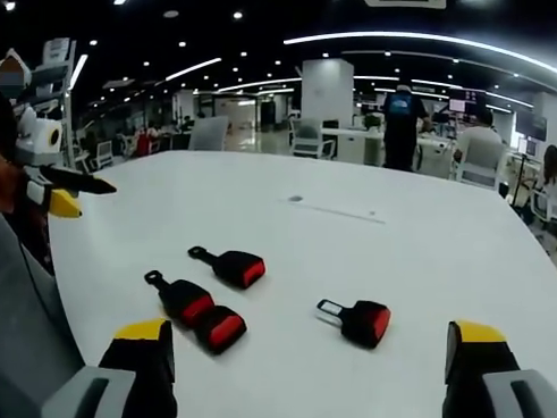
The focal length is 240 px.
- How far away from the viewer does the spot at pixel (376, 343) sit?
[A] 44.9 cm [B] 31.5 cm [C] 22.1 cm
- [C] 22.1 cm
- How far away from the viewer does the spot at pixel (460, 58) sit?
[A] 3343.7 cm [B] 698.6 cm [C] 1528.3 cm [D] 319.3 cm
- [D] 319.3 cm
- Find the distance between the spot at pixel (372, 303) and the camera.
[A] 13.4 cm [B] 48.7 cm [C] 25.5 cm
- [C] 25.5 cm
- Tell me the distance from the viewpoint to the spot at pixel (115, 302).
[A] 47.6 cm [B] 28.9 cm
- [B] 28.9 cm
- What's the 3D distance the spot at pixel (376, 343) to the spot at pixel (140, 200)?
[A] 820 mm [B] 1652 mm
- [A] 820 mm
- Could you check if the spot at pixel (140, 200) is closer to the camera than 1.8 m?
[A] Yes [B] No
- [A] Yes
